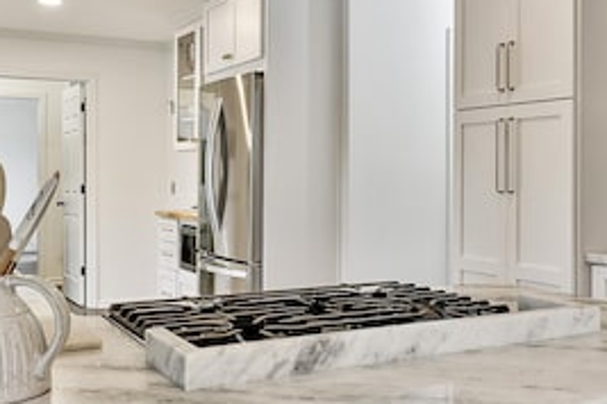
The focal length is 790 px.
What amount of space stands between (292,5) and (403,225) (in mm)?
1291

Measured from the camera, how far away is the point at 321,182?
4204 millimetres

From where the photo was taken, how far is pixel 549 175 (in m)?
2.91

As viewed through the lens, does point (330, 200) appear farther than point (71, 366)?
Yes

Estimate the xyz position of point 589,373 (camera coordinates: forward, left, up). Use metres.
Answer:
(1.08, -0.40, -0.24)

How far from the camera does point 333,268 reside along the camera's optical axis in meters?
4.22

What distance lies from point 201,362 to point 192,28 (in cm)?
467

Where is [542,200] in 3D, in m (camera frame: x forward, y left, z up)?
(2.94, -0.91, 0.01)

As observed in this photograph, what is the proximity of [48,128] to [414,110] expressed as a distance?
552 centimetres

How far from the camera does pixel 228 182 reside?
4347mm

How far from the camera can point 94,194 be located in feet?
21.6

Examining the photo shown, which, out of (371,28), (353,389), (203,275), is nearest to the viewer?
(353,389)

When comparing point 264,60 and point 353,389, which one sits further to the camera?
point 264,60

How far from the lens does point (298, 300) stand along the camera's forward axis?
4.93ft

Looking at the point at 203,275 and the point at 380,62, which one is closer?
the point at 380,62

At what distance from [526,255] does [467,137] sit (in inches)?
23.3

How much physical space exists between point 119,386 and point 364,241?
3099 millimetres

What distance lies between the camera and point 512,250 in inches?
121

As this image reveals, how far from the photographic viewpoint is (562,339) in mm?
1310

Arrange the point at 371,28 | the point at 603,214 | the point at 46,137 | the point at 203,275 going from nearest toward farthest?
the point at 603,214, the point at 371,28, the point at 203,275, the point at 46,137

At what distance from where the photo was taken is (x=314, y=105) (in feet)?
13.7

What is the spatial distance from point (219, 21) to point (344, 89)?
0.98 metres

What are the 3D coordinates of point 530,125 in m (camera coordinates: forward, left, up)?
(2.99, -0.88, 0.29)
